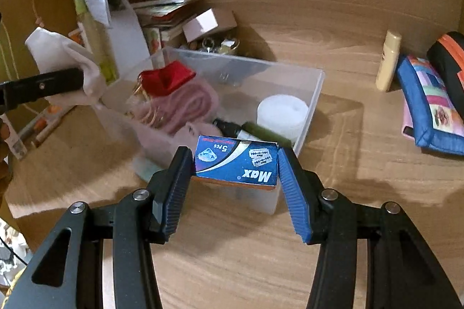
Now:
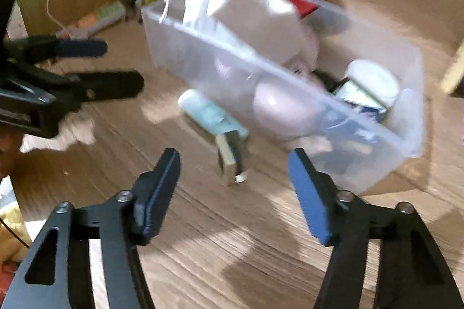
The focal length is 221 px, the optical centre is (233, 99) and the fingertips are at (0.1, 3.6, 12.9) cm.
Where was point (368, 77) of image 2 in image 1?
[276, 111]
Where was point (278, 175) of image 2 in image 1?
[213, 212]
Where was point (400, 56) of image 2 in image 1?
[306, 82]
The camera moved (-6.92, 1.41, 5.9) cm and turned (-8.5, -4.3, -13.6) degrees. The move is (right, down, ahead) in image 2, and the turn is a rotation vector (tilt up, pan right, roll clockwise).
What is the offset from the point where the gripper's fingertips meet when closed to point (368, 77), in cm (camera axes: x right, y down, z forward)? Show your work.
In image 1: (276, 111)
Lens distortion: too large to triangulate
Estimated depth ≈ 20.0 cm
Right of the camera ≈ 14.2 cm
Down from the camera ≈ -2.3 cm
Offset = (right, down, depth) - fingertips = (14.2, -2.3, 20.0) - (0.1, 3.6, 12.9) = (14.1, -5.9, 7.1) cm
Between the fingers? no
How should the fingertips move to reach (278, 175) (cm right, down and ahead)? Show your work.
In image 1: (213, 212)
Lens distortion: too large to triangulate
Estimated depth ≈ 16.1 cm
Right of the camera ≈ 3.4 cm
Down from the camera ≈ 5.9 cm
Offset = (right, down, depth) - fingertips = (3.4, 5.9, 16.1) - (0.1, 3.6, 12.9) = (3.3, 2.3, 3.2) cm
Between the fingers? no
